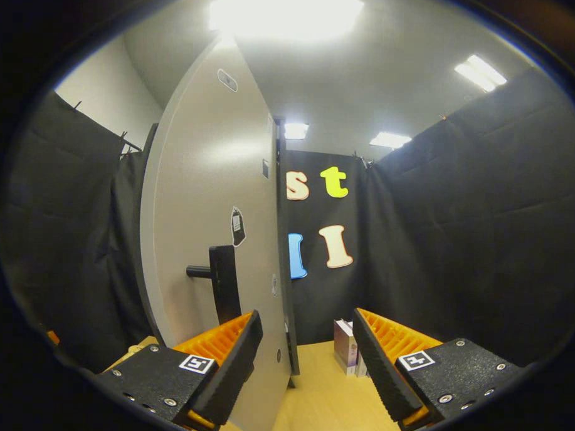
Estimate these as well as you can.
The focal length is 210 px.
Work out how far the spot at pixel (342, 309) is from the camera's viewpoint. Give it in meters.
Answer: approx. 0.960 meters
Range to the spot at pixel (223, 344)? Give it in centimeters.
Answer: approx. 9.6 centimeters
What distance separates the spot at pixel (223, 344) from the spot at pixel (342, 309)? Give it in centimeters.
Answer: approx. 104.9 centimeters
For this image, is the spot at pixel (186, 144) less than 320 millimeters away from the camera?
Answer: yes
